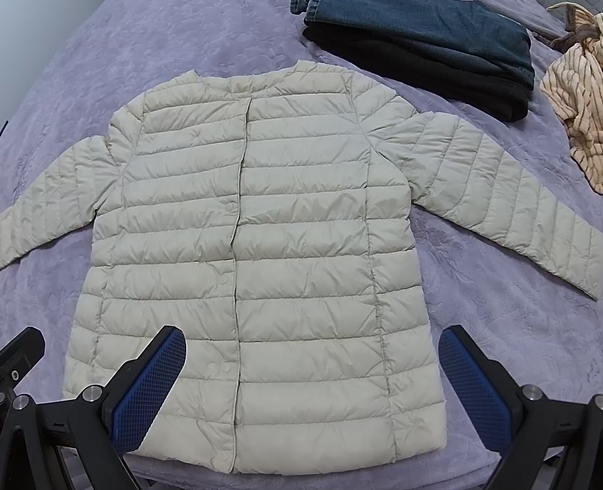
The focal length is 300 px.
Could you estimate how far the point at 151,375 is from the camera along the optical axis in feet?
0.285

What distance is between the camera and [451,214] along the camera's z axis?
329mm

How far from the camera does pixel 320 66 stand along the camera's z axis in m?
0.411

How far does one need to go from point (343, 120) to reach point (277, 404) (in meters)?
0.352

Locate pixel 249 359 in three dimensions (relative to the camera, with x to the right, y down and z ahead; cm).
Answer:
(-5.1, 11.0, 27.3)

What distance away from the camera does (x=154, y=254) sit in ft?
1.030

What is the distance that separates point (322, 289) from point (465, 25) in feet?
1.780

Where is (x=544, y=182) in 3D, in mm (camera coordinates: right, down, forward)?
(394, -101, 360)

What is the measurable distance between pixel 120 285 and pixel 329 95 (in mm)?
378

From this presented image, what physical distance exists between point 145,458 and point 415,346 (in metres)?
0.327

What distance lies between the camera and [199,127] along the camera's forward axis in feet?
1.255

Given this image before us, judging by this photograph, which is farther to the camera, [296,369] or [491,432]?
[296,369]

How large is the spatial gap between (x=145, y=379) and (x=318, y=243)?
244mm

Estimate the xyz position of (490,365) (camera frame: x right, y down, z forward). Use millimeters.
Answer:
(61, 40, 78)

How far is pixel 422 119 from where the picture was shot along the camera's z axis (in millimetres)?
359

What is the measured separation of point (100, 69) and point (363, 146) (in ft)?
2.213

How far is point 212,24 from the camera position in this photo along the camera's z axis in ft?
1.782

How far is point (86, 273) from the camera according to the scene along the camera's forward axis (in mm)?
335

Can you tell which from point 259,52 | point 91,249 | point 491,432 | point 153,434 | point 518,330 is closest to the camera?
point 491,432

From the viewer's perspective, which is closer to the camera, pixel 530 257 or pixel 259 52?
pixel 530 257

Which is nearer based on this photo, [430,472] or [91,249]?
[430,472]

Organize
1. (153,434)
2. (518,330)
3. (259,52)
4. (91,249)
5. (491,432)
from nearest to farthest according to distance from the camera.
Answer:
(491,432), (153,434), (518,330), (91,249), (259,52)

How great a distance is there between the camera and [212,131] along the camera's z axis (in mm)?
378
